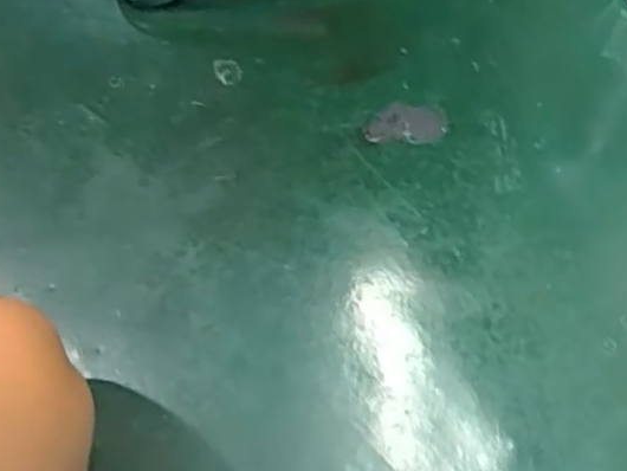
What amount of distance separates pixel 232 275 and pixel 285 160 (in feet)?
0.276

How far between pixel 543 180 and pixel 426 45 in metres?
0.131

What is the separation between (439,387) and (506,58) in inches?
9.71

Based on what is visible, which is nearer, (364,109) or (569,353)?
(569,353)

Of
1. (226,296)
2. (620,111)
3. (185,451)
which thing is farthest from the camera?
(620,111)

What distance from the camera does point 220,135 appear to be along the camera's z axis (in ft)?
1.491

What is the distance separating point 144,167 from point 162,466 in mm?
185

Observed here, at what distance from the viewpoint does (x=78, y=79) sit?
477 mm

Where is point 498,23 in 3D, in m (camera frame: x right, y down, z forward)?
(0.136, -0.155, 0.499)

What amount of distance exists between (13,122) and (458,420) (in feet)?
1.084

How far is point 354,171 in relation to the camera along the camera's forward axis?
0.442m

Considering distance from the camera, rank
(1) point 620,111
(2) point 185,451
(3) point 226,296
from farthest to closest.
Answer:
(1) point 620,111 → (3) point 226,296 → (2) point 185,451

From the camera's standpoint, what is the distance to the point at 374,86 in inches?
18.51

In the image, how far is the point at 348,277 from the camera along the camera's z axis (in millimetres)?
402

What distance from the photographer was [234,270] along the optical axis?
1.343ft

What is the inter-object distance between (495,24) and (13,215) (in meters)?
0.349

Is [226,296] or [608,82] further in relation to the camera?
[608,82]

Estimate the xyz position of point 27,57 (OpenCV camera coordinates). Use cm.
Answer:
(-19.5, -12.2, 49.3)

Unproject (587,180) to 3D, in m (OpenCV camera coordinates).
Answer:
(0.174, -0.035, 0.430)

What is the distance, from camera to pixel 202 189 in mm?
436

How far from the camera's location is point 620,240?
0.407m

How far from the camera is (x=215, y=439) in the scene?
1.179 feet
